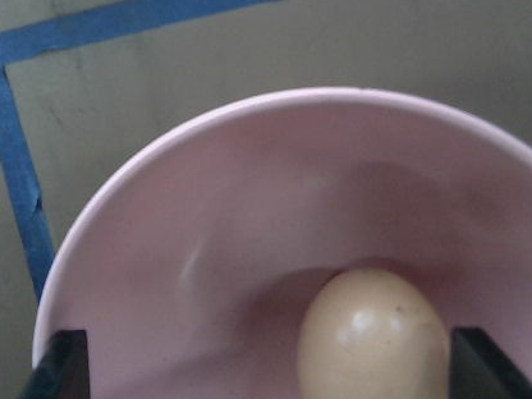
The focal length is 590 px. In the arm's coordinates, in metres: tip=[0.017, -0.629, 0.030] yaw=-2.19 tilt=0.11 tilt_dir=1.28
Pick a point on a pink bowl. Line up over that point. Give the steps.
Pink bowl: pixel (189, 166)
Spot straight below the gripper: (267, 309)
Gap right in the image ≈ -0.020 m
Gap up in the image ≈ 0.050 m
Image right, in the arm's axes = (cos(yaw), sin(yaw)) = (cos(-2.19), sin(-2.19)) = (-0.580, -0.814)
Image up, in the arm's axes = (-sin(yaw), cos(yaw)) = (0.814, -0.580)
Move = gap right · image right + gap up · image up = -0.020 · (-0.580, -0.814) + 0.050 · (0.814, -0.580) = (0.052, -0.013) m
Goal = tip + move = (0.017, -0.629) + (0.052, -0.013) = (0.069, -0.642) m
Length of the move = √(0.052² + (-0.013)²) = 0.054 m
Lined up before moving (within 0.02 m)? 0.054 ≥ 0.02, so no
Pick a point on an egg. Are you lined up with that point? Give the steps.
Egg: pixel (375, 345)
Spot straight below the gripper: (267, 309)
Gap right in the image ≈ 0.027 m
Gap up in the image ≈ 0.005 m, ignoring height (the point only appears below the landing spot because of the viewpoint)
Image right, in the arm's axes = (cos(yaw), sin(yaw)) = (cos(-2.19), sin(-2.19)) = (-0.580, -0.814)
Image up, in the arm's axes = (-sin(yaw), cos(yaw)) = (0.814, -0.580)
Move = gap right · image right + gap up · image up = 0.027 · (-0.580, -0.814) + 0.005 · (0.814, -0.580) = (-0.012, -0.025) m
Goal = tip + move = (0.017, -0.629) + (-0.012, -0.025) = (0.005, -0.654) m
Length of the move = √((-0.012)² + (-0.025)²) = 0.028 m
Lined up (within 0.02 m)? 0.028 ≥ 0.02, so no
